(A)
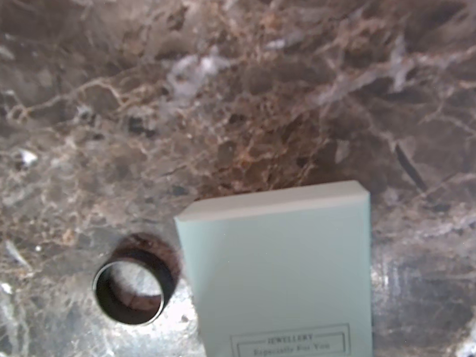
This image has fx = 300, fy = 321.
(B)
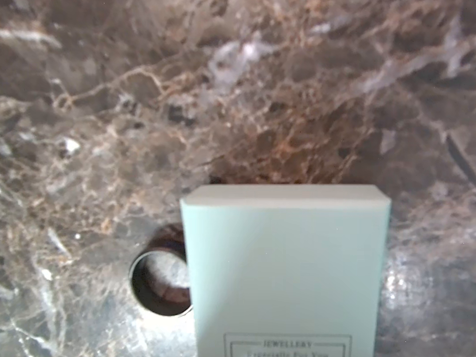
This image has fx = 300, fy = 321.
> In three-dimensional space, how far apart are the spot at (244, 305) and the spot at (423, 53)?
7.8 centimetres
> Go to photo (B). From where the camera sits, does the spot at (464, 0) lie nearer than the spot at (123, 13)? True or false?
true
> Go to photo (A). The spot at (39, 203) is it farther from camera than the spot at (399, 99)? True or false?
true
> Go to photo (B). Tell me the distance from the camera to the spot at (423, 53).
7.5 centimetres
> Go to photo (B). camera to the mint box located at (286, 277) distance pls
7.4 centimetres
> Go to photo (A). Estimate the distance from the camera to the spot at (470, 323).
9.0 centimetres
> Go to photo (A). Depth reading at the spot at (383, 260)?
9.1 centimetres
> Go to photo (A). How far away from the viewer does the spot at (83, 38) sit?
9.3 centimetres
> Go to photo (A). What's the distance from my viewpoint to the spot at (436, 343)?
9.3 centimetres
